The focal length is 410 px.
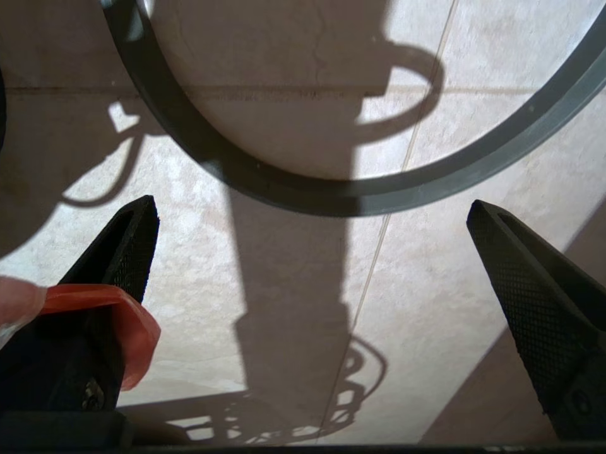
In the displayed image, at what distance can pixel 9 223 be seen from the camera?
22.9 cm

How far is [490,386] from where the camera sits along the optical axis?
20.64 inches

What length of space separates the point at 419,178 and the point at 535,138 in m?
0.067

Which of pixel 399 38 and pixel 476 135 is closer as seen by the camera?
pixel 399 38

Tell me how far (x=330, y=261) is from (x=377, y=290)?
6.0cm

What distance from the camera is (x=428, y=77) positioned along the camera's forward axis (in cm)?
22.1

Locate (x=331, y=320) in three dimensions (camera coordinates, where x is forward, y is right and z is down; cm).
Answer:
(36.0, 2.4, 8.2)

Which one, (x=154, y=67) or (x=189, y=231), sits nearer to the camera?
(x=154, y=67)

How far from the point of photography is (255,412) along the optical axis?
45.1 cm

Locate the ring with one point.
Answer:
(385,195)

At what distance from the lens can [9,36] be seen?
0.167 meters

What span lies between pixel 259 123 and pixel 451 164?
123 mm

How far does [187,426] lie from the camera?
0.443 metres

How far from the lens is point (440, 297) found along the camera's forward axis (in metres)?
0.368

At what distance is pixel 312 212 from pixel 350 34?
9.8 cm

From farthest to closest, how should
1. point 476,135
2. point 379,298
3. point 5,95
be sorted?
point 379,298
point 476,135
point 5,95

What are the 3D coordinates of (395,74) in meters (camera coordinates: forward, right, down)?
(0.216, 0.048, -0.080)

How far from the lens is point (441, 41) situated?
0.209 meters
